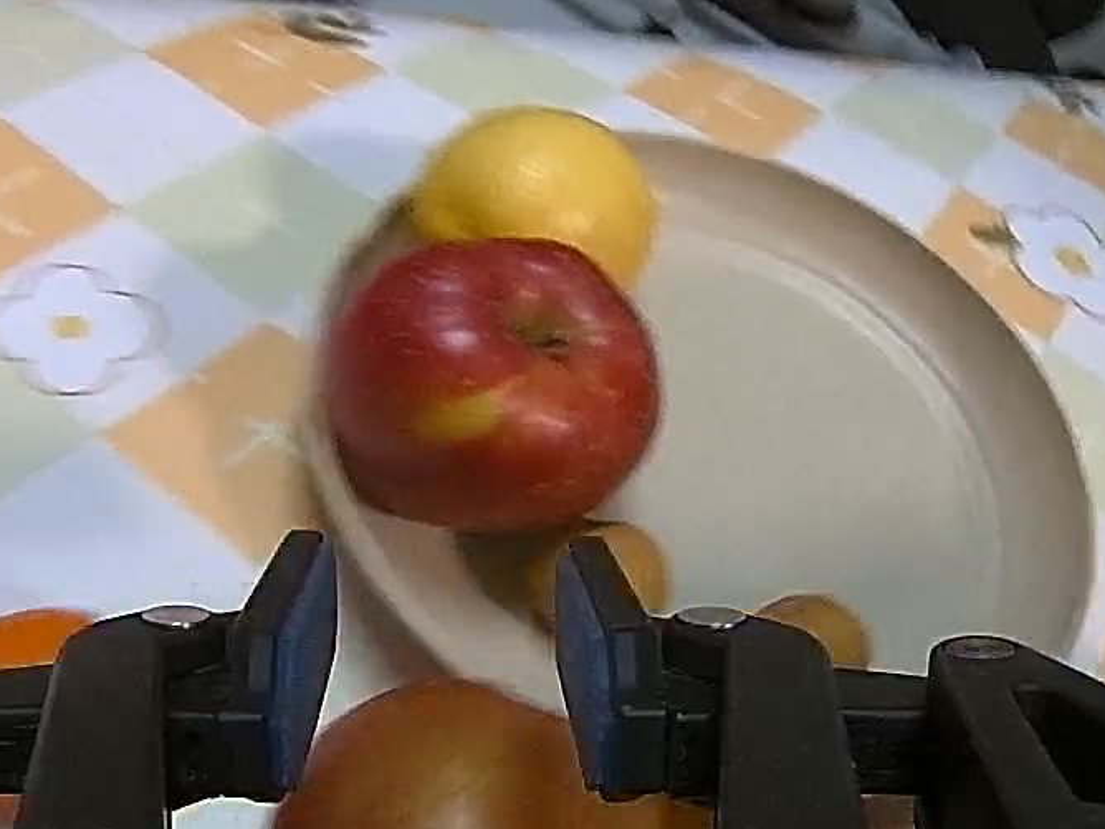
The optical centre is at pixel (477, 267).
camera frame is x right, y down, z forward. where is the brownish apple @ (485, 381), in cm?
(0.8, 2.0, 23.2)
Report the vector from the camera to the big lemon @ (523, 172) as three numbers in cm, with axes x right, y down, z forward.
(1.9, -2.4, 28.5)
